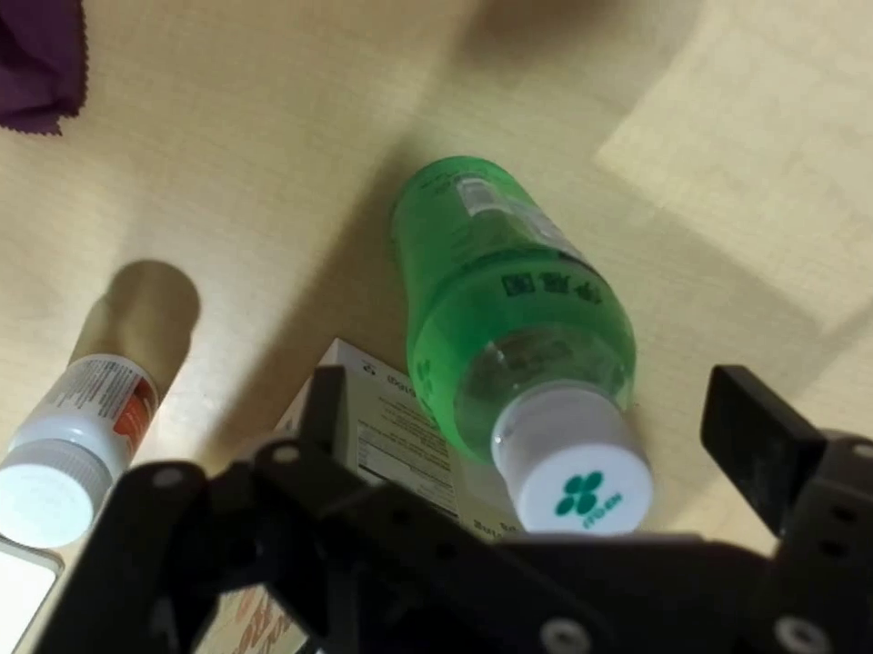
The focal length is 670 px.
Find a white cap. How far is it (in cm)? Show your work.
Position in the image: (568, 457)
Edges: (508, 490), (633, 437)
Size in pixels = √((633 − 508)² + (490 − 437)²) = 136 px
Physical size ≈ 2.8 cm
Depth = focal length × physical size ÷ size in pixels = 670 × 2.8 ÷ 136 = 13.8 cm
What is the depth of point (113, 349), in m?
0.350
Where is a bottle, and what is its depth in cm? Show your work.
Position in the image: (520, 328)
Edges: (409, 361), (632, 333)
Size in pixels = √((632 − 409)² + (361 − 333)²) = 225 px
Physical size ≈ 6.1 cm
Depth = focal length × physical size ÷ size in pixels = 670 × 6.1 ÷ 225 = 18.2 cm
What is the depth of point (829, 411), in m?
0.387
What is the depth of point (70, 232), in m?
0.323
